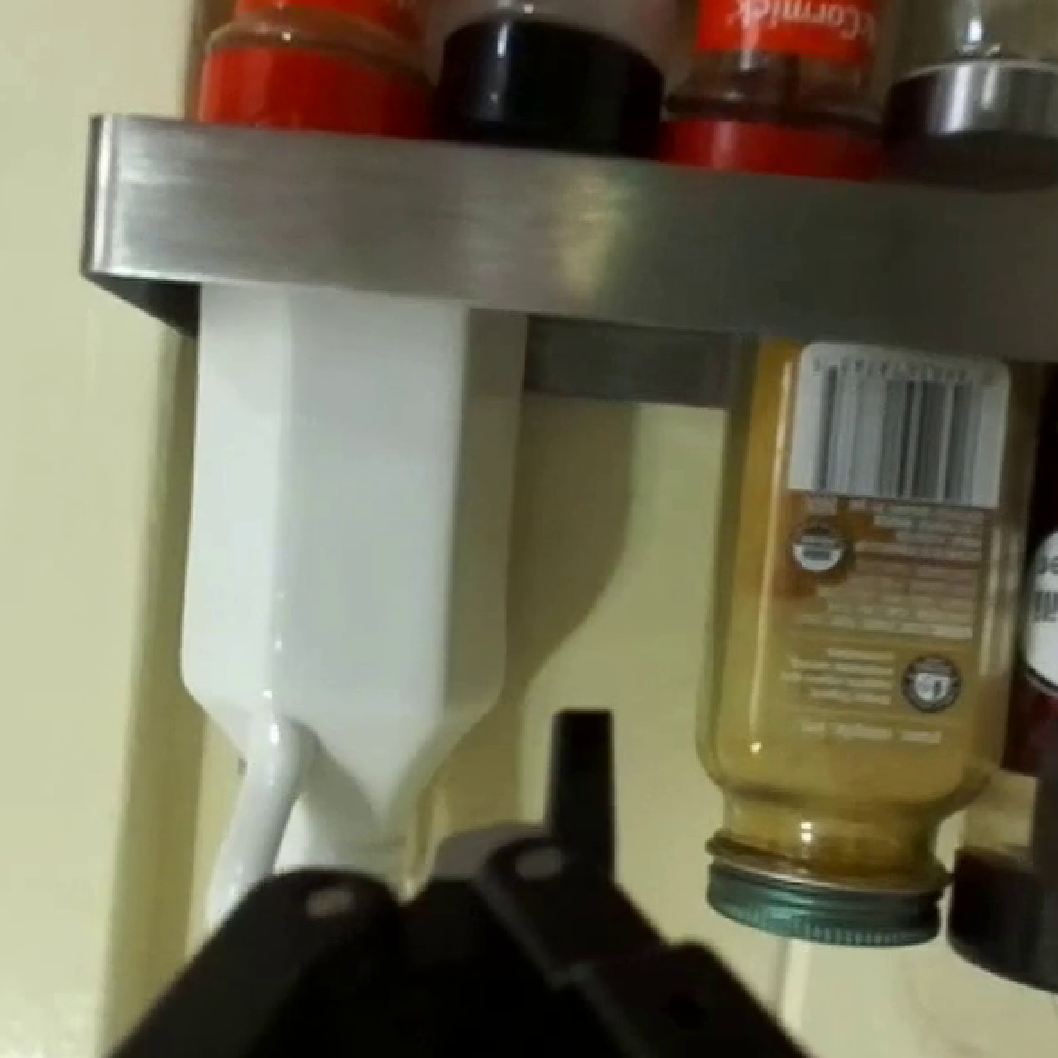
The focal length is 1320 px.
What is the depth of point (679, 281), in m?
0.206
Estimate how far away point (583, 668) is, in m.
0.290
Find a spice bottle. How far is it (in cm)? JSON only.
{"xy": [864, 587], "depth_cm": 21.6}
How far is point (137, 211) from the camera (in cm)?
20.5
